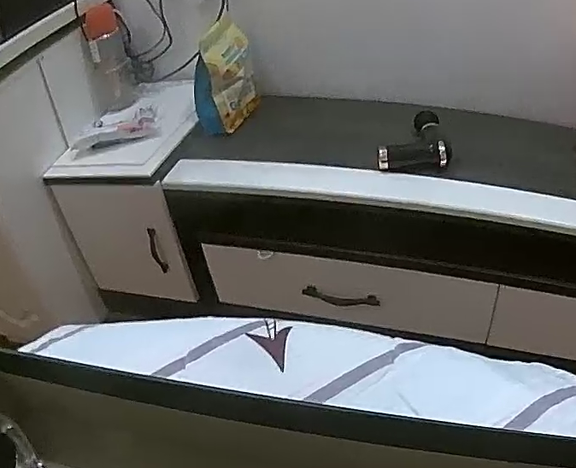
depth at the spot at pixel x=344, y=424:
16.8 centimeters.
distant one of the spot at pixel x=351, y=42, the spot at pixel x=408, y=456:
The spot at pixel x=351, y=42.
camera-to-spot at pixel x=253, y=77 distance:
114.9 centimeters.
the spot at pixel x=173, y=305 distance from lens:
121.9 centimeters.
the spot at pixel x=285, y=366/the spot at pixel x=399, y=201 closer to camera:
The spot at pixel x=285, y=366.
